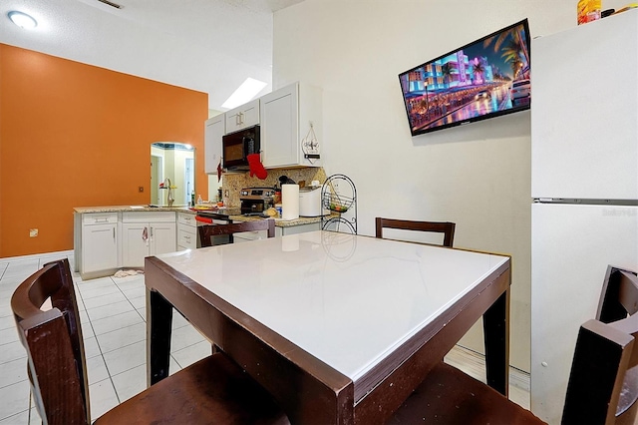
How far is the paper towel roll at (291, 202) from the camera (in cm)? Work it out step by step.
Edge pixels: (290, 184), (290, 220)
Physical span ≈ 32.7 cm
Span in pixels = 220 - 184 = 36 px
Focal length ≈ 290 px
Distance = focal length * physical span / span in pixels = 290 * 32.7 / 36 = 263.4 cm
